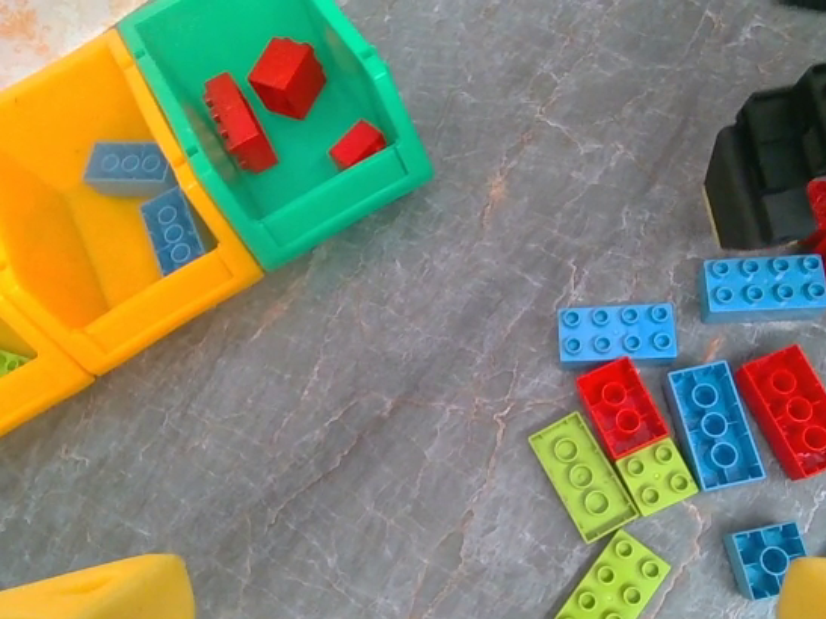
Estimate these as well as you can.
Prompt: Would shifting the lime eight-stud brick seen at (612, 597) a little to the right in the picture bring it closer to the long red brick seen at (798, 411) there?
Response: yes

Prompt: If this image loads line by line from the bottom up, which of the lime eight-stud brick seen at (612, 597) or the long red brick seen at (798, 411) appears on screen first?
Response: the lime eight-stud brick

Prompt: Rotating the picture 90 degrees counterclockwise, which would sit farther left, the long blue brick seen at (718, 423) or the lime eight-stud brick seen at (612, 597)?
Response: the long blue brick

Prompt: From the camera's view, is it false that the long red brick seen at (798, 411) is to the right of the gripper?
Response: no

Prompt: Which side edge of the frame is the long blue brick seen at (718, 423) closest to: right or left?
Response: right

